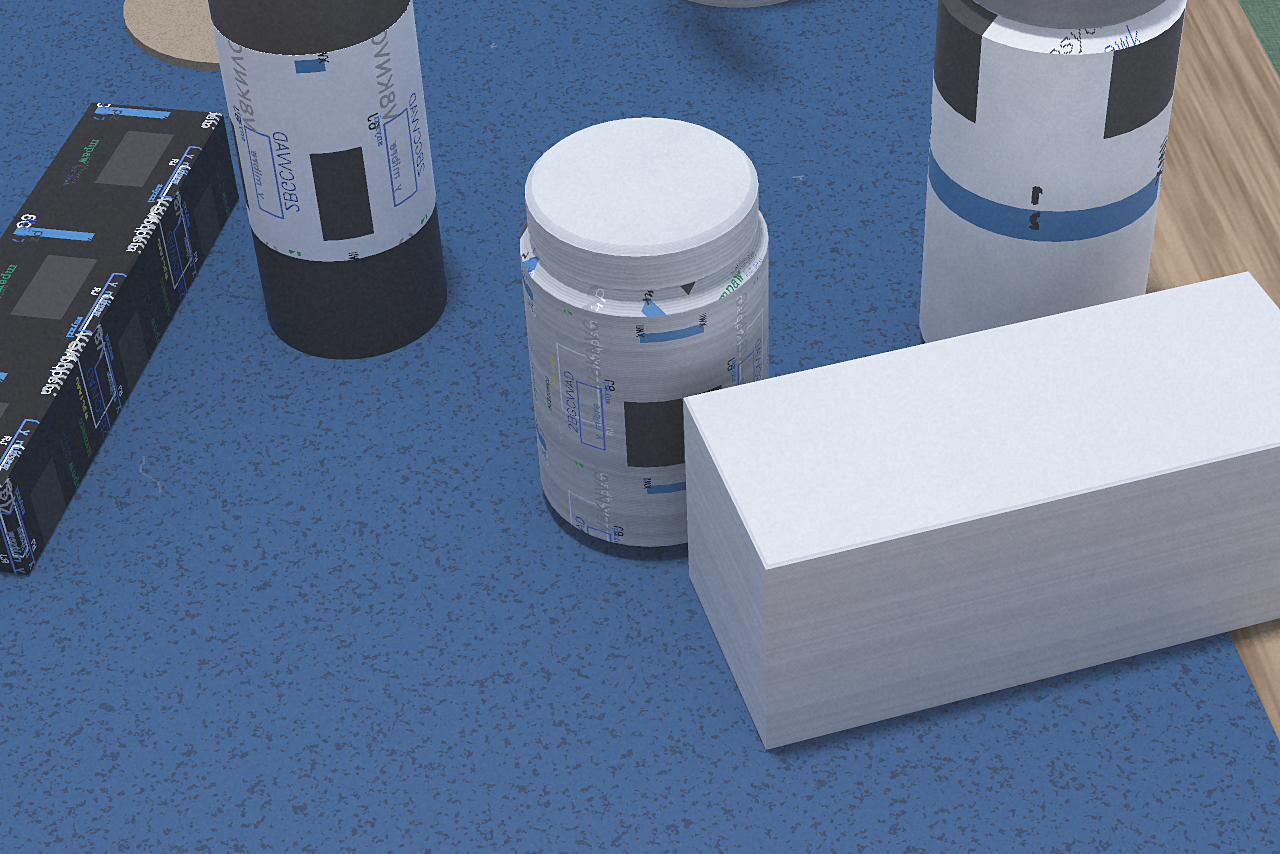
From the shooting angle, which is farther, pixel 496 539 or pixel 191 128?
pixel 191 128

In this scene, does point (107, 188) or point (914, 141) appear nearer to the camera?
point (107, 188)

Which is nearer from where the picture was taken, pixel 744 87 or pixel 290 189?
pixel 290 189

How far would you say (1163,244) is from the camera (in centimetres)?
76.1

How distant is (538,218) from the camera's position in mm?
598

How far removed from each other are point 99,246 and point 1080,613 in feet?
1.083

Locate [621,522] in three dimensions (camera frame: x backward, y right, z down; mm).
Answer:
(-647, -5, 27)

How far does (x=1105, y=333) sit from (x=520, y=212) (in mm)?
244

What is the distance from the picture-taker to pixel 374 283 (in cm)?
71.2

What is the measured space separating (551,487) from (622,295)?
0.086m

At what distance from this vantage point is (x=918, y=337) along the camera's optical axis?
2.387ft

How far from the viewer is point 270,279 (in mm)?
722

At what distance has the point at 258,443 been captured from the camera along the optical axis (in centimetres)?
70.1

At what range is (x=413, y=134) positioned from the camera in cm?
69.3

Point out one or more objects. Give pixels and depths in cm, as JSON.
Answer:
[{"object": "jar", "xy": [637, 313], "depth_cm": 59.5}]

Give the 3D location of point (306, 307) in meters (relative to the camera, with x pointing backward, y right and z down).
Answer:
(-0.718, -0.106, -0.038)

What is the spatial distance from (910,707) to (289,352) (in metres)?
0.247

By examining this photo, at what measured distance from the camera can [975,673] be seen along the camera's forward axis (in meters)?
0.605
